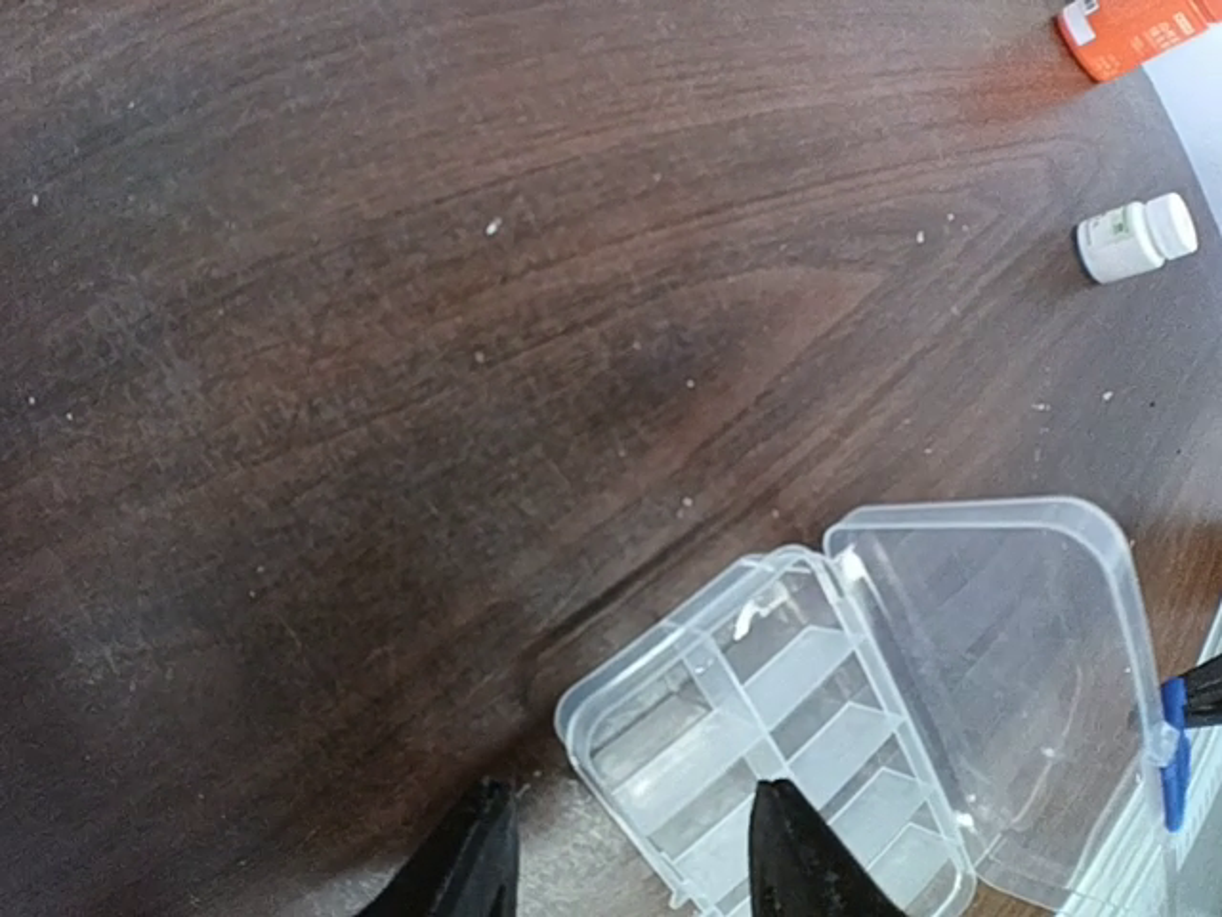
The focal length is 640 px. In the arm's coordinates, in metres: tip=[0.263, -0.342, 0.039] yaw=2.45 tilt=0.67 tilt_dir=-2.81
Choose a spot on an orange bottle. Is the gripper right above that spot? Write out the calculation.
Orange bottle: at (1114, 37)
Where the gripper would land: (576, 759)
Offset right in the picture: about 0.292 m
Offset up in the picture: about 0.321 m
Picture right, in the arm's axes = (cos(yaw), sin(yaw)) = (cos(2.45), sin(2.45)) = (-0.770, 0.638)
Picture up, in the arm's axes = (-sin(yaw), cos(yaw)) = (-0.638, -0.770)
Move = offset right * picture right + offset up * picture up = 0.292 * (-0.770, 0.638) + 0.321 * (-0.638, -0.770) = (-0.430, -0.061) m
Goal = tip + move = (0.263, -0.342) + (-0.430, -0.061) = (-0.167, -0.403) m
Length of the move = sqrt((-0.430)^2 + (-0.061)^2) = 0.434 m
Lined up (within 0.02 m)? 0.434 >= 0.02, so no
